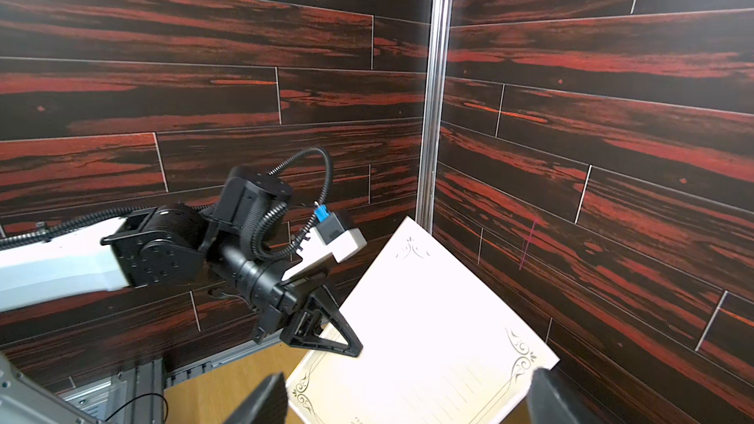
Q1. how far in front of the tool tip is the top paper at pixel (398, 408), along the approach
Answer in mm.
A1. 155

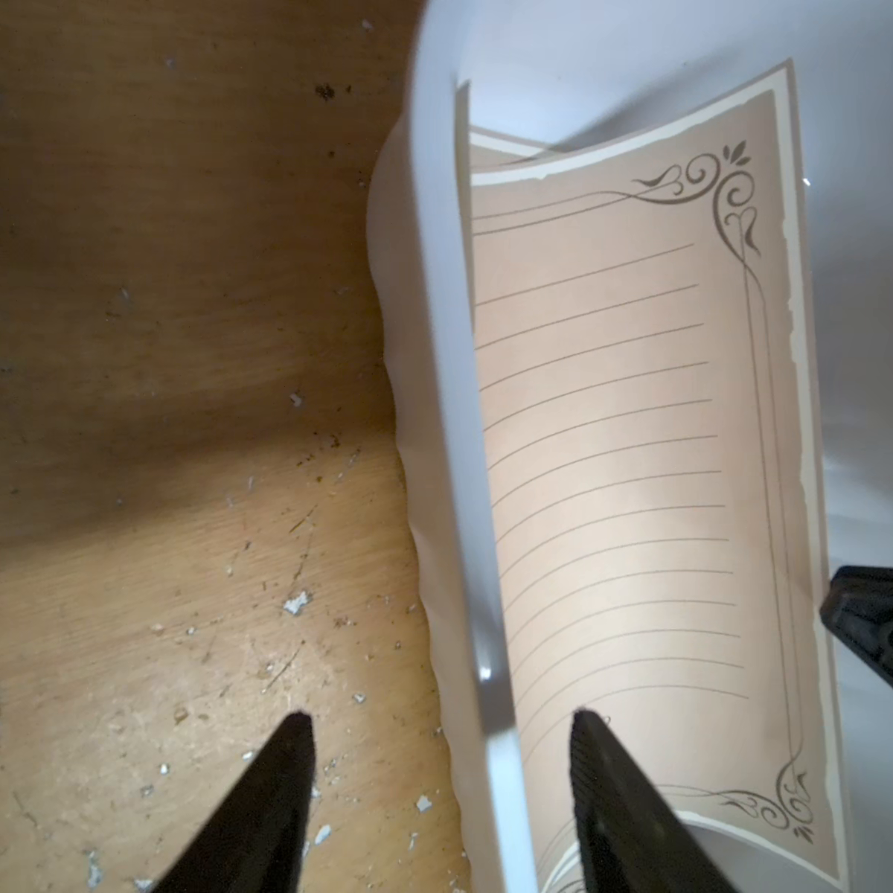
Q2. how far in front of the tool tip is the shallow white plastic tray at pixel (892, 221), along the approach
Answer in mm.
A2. 149

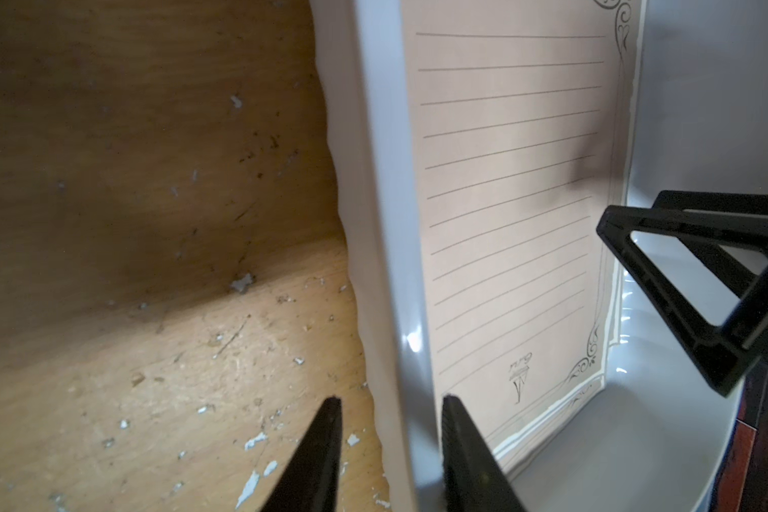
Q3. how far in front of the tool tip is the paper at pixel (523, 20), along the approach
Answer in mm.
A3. 102

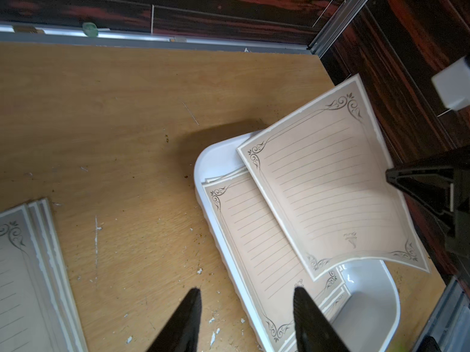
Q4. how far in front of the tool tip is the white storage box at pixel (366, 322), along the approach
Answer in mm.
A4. 132

